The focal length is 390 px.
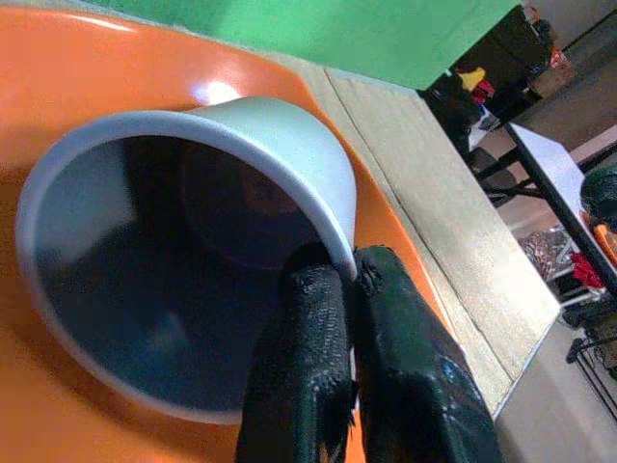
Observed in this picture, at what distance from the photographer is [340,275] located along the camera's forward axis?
0.076 meters

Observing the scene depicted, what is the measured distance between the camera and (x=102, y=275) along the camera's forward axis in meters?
0.094

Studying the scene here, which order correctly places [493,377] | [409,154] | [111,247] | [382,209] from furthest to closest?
[409,154], [493,377], [382,209], [111,247]

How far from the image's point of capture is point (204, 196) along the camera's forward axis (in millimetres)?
137

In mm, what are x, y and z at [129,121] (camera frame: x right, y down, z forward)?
(-32, -19, 68)

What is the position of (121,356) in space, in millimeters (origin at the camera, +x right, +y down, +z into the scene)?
(-43, 29, 89)

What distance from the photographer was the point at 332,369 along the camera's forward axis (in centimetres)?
5.6

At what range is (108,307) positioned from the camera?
9.3cm

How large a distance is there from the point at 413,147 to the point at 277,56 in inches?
7.32

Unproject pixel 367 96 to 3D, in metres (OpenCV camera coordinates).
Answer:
(0.060, -0.145, 0.426)

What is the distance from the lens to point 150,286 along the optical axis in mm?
109

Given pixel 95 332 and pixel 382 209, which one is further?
pixel 382 209

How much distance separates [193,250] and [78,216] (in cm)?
5.1

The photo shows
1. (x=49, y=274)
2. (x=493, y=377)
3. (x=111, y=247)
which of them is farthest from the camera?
(x=493, y=377)

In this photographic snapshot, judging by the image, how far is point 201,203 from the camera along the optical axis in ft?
0.452

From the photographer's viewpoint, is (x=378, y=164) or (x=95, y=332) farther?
(x=378, y=164)

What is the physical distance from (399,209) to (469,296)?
0.102m

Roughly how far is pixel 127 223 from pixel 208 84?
0.357 feet

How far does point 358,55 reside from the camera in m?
0.411

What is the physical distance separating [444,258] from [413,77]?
0.283 metres

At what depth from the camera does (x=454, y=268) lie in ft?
1.192

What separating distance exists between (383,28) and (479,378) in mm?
334

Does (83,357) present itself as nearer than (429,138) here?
Yes
